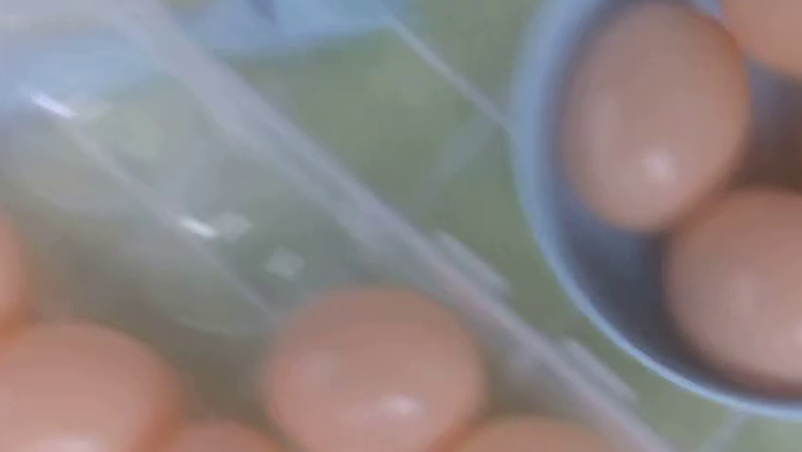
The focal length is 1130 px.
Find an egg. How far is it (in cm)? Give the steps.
Pixel: (659, 70)
Endpoints: (576, 191), (729, 38)
Apparent size = sqrt((729 - 576)**2 + (191 - 38)**2) = 216 px
Real size ~ 5.3 cm
Depth = focal length * real size / apparent size = 1130 * 5.3 / 216 = 27.7 cm
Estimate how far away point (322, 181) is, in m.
0.325
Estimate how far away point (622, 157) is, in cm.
27.7
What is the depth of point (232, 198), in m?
0.328
